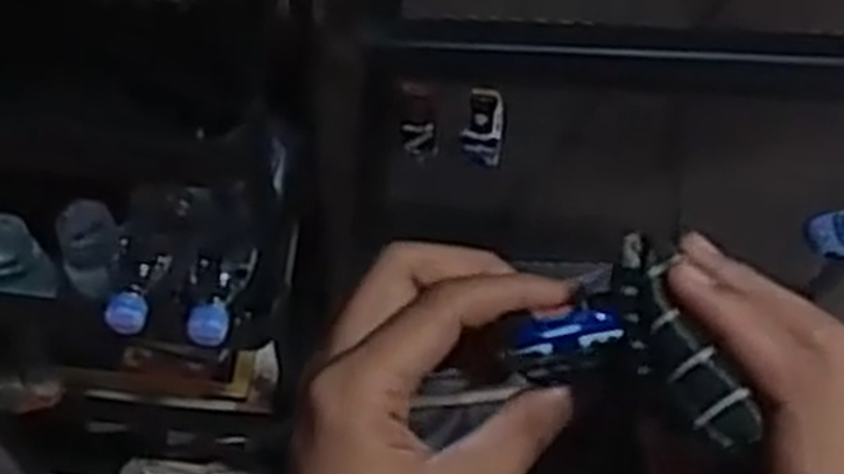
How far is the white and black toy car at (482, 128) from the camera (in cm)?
100.6
